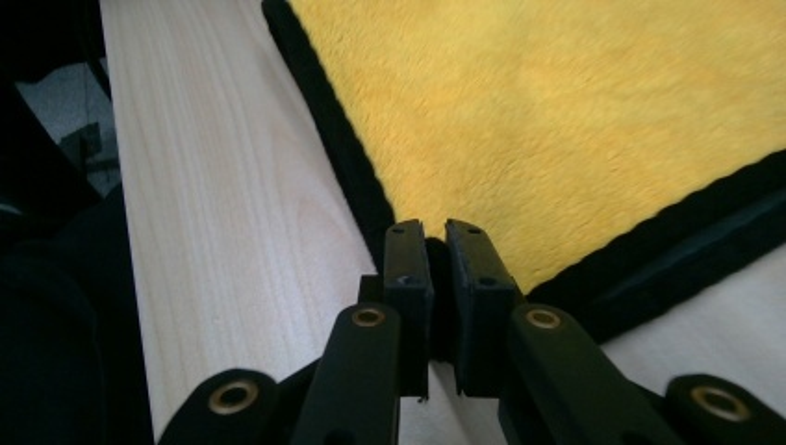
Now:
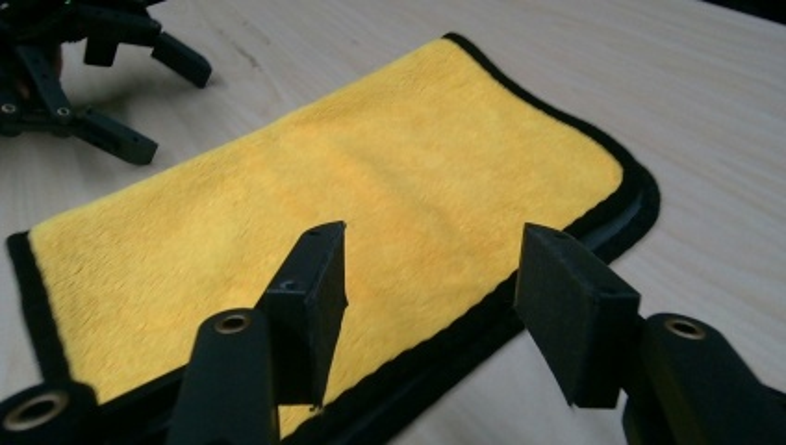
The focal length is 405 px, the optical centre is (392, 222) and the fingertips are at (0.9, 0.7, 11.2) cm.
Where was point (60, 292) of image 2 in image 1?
[328, 57]
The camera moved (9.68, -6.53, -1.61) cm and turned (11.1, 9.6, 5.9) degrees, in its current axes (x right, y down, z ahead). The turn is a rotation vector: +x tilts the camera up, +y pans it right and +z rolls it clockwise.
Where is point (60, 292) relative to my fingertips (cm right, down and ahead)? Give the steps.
Same point in image 1: (328, 57)
Lens distortion: small
Corrected for the turn = (328, 57) rotated by (-11.1, -9.6, -5.9) degrees = (249, 148)
Parallax in x = 249 - 60 = 189 px
Pixels from centre = 249 - 392 = -143 px
Depth = (focal length * move right - pixels from centre * move ahead) / parallax = (405 * 9.68 - (-143) * (-1.61)) / 189 = (3920.4 - 230.23) / 189 = 3690.17 / 189 = 19.5 cm
Right of the camera ~ -16.2 cm
Down from the camera ~ 3.4 cm
Offset = (right, down, depth) - fingertips = (-16.2, 3.4, 19.5) - (0.9, 0.7, 11.2) = (-17.1, 2.7, 8.3) cm
If I closed now, would that point be between the fingertips? no
